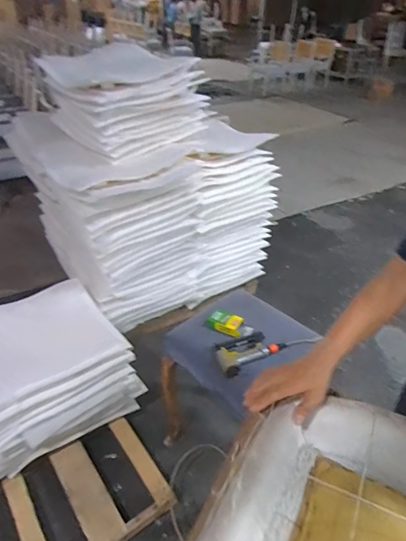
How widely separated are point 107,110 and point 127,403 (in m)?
1.300

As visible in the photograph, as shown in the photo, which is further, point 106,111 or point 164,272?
point 164,272

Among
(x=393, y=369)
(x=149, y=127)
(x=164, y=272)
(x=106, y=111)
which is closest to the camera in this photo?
(x=106, y=111)

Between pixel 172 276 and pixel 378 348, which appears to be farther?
pixel 378 348

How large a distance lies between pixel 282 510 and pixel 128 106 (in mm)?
1669

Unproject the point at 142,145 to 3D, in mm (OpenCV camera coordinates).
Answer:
(-304, -632, 2015)

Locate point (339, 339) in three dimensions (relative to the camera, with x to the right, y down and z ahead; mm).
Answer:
(259, 130, 754)

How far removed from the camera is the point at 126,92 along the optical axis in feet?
5.689

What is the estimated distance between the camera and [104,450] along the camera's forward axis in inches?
71.40

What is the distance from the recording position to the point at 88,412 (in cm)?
167.4

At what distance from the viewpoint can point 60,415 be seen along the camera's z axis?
1.607 metres

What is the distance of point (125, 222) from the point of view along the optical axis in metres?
1.858

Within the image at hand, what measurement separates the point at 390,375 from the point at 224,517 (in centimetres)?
218.0

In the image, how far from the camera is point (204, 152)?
79.13 inches

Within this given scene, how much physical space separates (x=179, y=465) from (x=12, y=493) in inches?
26.28

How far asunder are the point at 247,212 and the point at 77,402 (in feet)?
4.401

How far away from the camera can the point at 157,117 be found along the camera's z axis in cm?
194.7

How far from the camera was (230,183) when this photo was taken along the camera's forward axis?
2112mm

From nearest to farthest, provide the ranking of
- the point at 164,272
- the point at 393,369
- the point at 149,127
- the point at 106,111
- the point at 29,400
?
the point at 29,400
the point at 106,111
the point at 149,127
the point at 164,272
the point at 393,369

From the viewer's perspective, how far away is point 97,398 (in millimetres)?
1690

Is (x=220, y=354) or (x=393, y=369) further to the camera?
(x=393, y=369)

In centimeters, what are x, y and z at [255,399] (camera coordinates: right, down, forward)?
(9.5, 23.5, 72.6)

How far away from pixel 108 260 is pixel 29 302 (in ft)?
1.318
